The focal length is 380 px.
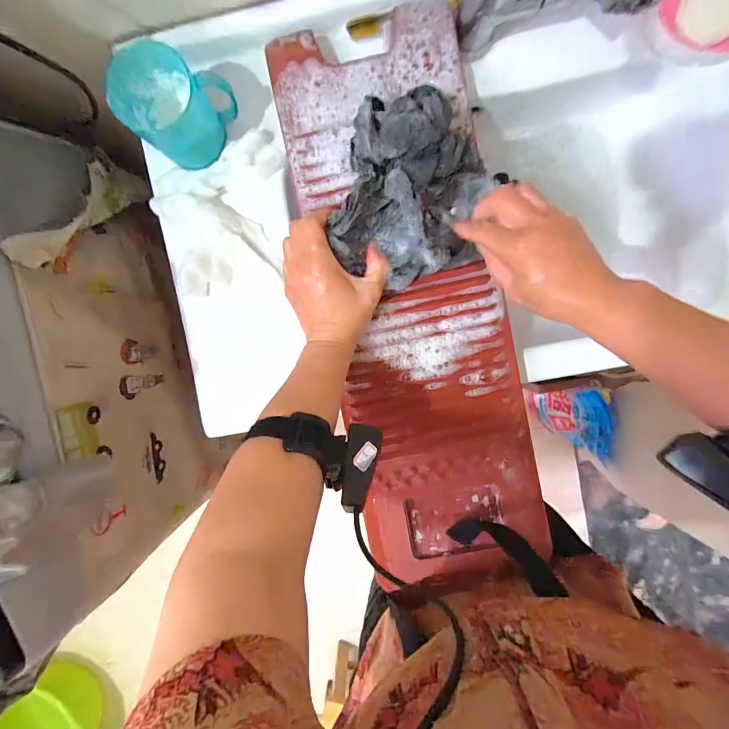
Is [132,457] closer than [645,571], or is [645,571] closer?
[132,457]

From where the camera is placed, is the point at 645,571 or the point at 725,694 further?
the point at 645,571

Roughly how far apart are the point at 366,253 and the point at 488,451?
0.256 m

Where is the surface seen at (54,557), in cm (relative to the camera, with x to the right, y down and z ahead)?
(-30.3, 18.8, 36.8)

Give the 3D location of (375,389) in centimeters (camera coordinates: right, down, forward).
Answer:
(1.2, 2.8, 42.4)

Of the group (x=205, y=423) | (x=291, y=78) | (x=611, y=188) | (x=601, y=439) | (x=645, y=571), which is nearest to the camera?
(x=291, y=78)

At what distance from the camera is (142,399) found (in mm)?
520

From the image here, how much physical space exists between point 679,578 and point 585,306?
152.2 cm

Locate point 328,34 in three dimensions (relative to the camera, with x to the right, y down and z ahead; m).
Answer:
(-0.040, -0.374, 0.427)

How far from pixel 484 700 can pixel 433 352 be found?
11.41 inches

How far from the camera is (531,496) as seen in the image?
1.385 feet

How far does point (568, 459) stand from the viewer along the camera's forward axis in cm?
147.8

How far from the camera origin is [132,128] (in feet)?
1.268

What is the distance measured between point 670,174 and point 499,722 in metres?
0.598

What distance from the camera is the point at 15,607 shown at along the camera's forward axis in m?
0.332

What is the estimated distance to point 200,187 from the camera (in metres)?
0.434

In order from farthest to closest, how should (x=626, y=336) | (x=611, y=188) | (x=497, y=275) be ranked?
(x=611, y=188), (x=497, y=275), (x=626, y=336)

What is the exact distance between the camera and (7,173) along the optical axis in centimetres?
39.8

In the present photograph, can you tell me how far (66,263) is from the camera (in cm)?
42.3

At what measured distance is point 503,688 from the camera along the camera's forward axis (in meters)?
0.181

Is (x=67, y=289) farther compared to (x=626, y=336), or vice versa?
(x=67, y=289)

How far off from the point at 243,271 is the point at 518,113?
415 mm

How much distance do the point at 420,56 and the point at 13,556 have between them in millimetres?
608
